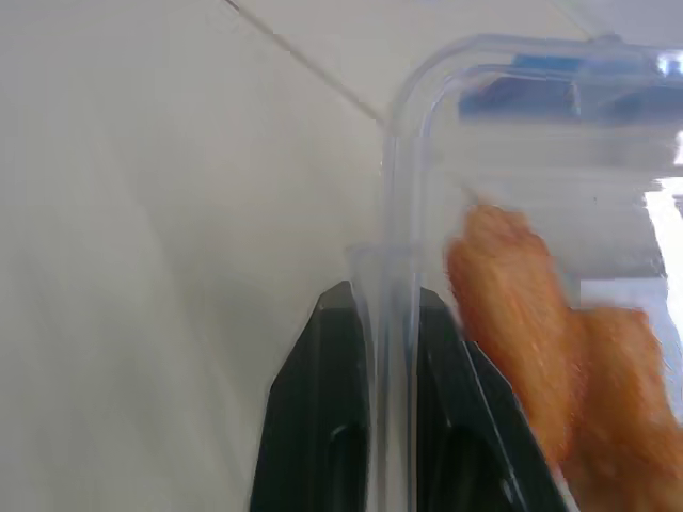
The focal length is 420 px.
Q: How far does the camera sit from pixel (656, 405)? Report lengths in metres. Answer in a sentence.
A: Looking through the camera, pixel (656, 405) is about 0.093 m away.
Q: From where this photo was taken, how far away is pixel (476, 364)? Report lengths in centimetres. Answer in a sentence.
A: In this image, the depth of pixel (476, 364) is roughly 6.9 cm.
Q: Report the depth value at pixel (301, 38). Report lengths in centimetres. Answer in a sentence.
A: From the viewpoint of this photo, pixel (301, 38) is 26.5 cm away.
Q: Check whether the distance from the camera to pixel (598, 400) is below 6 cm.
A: No
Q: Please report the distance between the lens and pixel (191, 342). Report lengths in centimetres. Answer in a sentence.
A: The distance between the lens and pixel (191, 342) is 17.5 cm.
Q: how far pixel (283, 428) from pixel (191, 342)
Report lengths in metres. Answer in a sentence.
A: The 3D distance between pixel (283, 428) and pixel (191, 342) comes to 0.127 m.
